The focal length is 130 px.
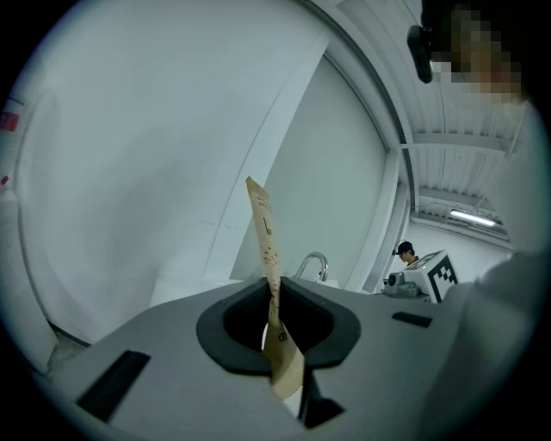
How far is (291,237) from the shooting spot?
73.9 cm

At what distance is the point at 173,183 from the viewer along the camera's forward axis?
0.30 metres

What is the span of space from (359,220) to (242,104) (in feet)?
4.27

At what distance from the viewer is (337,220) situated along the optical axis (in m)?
0.94

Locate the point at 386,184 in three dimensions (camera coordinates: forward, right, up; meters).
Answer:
(1.284, 1.382, 0.422)

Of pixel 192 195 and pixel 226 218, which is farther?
pixel 226 218

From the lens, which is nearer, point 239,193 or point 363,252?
point 239,193

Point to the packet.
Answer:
[269,259]

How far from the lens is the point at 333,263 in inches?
41.39

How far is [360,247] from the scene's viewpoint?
1.30 meters

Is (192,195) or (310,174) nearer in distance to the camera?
(192,195)

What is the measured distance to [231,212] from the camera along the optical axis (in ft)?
1.30

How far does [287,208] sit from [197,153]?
1.594 ft

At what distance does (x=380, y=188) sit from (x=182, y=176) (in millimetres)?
1901

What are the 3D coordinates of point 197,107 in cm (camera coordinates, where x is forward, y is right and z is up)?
(27.4, -22.5, 32.6)

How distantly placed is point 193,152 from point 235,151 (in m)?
0.12

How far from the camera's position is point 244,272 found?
2.071 ft

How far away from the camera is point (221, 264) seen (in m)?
0.41
